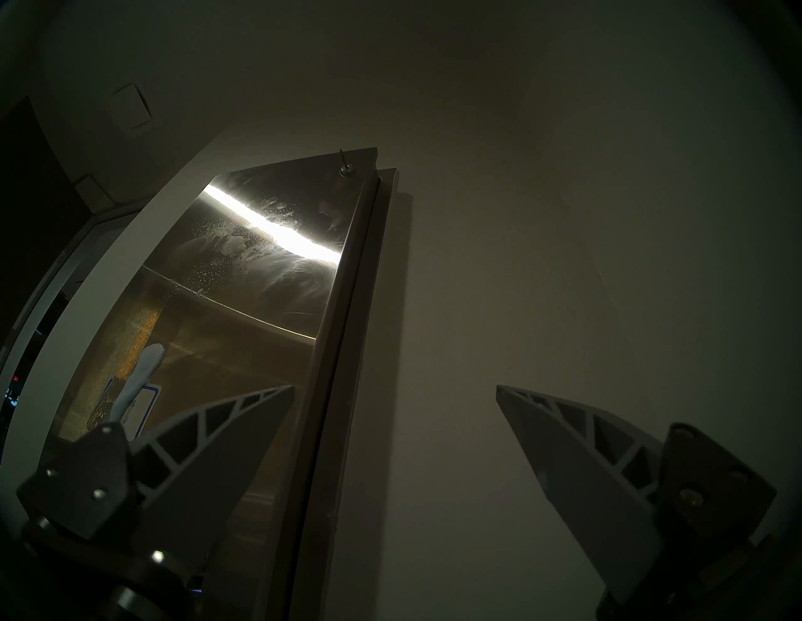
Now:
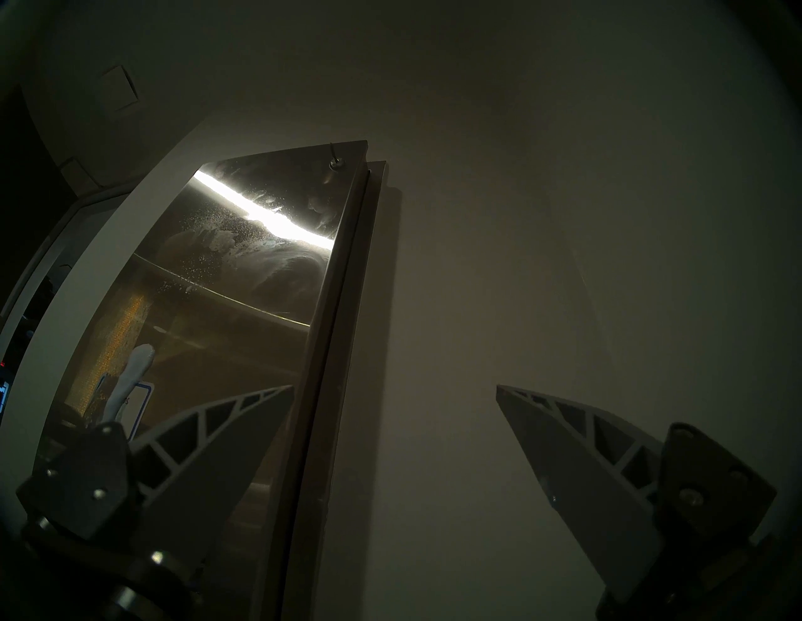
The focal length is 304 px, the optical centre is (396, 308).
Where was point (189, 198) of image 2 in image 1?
[201, 208]
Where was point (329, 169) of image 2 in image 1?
[339, 175]
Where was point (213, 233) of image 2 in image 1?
[225, 239]
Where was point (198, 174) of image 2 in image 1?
[210, 186]
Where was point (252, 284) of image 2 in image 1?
[262, 286]
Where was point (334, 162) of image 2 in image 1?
[344, 168]
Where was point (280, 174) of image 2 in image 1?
[292, 181]
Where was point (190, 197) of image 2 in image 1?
[202, 207]
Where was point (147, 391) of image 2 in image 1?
[153, 393]
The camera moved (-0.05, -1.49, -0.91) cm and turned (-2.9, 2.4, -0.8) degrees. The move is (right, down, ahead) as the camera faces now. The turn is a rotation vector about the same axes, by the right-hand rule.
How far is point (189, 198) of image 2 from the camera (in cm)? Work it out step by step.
In image 1: (201, 208)
Lens distortion: too large to triangulate
Depth ≈ 42.7 cm
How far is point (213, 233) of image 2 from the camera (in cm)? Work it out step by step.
In image 1: (225, 239)
Lens distortion: too large to triangulate
Depth ≈ 36.1 cm
